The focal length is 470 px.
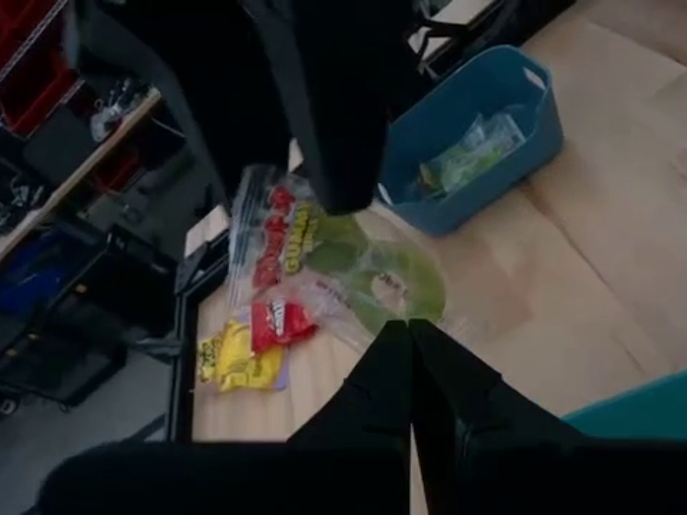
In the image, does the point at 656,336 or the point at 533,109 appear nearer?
the point at 656,336

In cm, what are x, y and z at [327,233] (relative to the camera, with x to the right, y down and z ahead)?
(-0.4, -0.7, 13.0)

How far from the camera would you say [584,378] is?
0.257 meters

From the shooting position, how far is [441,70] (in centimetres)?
48.1

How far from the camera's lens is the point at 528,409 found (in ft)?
0.207

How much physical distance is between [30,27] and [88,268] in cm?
165.0

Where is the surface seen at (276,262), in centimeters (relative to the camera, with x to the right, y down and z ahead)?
(-1.8, 0.1, 12.9)

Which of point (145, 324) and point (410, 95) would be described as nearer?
point (410, 95)

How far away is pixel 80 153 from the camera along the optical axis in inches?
88.42

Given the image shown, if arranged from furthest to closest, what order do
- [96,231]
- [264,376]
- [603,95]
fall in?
[96,231] → [264,376] → [603,95]

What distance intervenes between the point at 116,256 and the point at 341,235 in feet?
7.462

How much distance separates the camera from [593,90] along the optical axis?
1.192ft

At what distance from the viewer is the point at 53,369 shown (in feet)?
8.223

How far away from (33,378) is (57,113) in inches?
55.13

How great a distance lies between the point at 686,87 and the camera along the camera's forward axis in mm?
311

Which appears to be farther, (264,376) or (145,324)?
(145,324)

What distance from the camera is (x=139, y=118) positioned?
2.098 meters

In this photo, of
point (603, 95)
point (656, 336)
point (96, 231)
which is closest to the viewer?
point (656, 336)

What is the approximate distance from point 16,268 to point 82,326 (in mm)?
851

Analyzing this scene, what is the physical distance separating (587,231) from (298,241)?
248 mm

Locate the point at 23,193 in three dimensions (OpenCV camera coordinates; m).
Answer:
(-1.753, -0.349, 2.581)

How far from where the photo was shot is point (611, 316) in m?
0.265

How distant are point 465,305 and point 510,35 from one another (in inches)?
11.29
